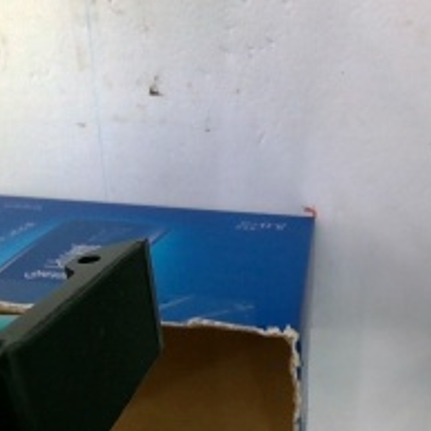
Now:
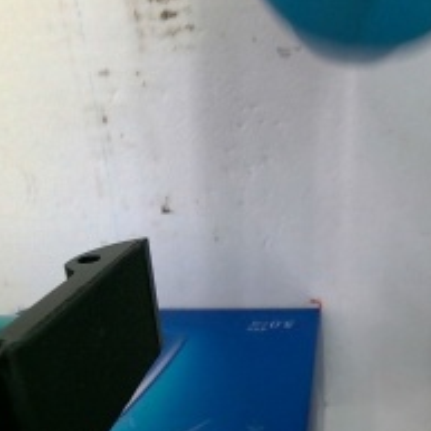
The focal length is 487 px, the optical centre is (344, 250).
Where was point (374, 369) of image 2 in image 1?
[365, 291]
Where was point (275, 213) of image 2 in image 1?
[275, 106]
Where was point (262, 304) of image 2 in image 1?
[252, 209]
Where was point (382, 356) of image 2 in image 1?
[376, 277]
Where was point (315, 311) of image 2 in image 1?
[309, 220]
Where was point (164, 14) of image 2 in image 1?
out of view
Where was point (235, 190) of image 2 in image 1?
[233, 76]
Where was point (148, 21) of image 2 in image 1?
out of view
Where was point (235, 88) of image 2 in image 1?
out of view
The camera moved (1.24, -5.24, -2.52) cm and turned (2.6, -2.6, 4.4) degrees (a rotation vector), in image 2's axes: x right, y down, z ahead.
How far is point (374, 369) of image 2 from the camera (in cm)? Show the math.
Same point in image 1: (365, 291)
Lens distortion: small
Corrected for the turn = (365, 291) rotated by (-2.6, 2.6, -4.4) degrees = (391, 311)
Parallax in y = 311 − 369 = -58 px
Pixels from centre = 311 − 250 = 61 px
Depth = (focal length × move down − pixels from centre × move ahead) / parallax = (487 × (-5.24) − 61 × (-2.52)) / (-58) = (-2551.88 − (-153.72)) / (-58) = -2398.16 / (-58) = 41.3 cm
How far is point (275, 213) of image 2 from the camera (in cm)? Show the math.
Same point in image 1: (275, 106)
Lens distortion: small
Corrected for the turn = (275, 106) rotated by (-2.6, 2.6, -4.4) degrees = (288, 135)
Parallax in y = 135 − 213 = -78 px
Pixels from centre = 135 − 250 = -115 px
Depth = (focal length × move down − pixels from centre × move ahead) / parallax = (487 × (-5.24) − (-115) × (-2.52)) / (-78) = (-2551.88 − 289.8) / (-78) = -2841.68 / (-78) = 36.4 cm
